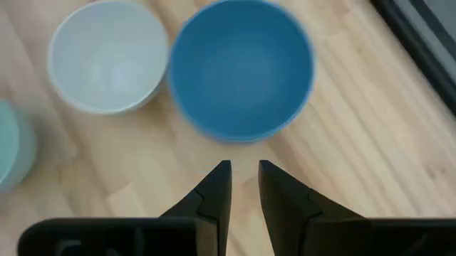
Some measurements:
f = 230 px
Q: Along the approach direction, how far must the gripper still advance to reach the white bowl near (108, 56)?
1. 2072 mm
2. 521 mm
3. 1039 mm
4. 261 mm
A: 4
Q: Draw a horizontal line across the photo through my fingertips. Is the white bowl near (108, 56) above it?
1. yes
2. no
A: 1
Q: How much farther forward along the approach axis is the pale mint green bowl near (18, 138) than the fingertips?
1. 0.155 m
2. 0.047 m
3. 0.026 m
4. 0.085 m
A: 1
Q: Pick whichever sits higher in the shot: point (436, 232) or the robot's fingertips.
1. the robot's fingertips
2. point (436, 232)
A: 1
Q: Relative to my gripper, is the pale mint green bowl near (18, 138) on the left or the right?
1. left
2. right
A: 1
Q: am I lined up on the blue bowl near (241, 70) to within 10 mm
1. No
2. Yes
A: 1
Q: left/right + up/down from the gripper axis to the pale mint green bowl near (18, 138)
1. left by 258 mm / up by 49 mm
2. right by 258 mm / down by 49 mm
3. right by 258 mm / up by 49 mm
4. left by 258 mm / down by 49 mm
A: 4
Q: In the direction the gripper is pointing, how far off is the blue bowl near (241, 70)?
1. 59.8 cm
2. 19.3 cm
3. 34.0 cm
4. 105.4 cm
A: 2
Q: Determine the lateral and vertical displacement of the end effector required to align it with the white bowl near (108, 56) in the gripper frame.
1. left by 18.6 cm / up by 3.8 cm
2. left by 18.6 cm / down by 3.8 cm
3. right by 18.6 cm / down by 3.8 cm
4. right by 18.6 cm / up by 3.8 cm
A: 1
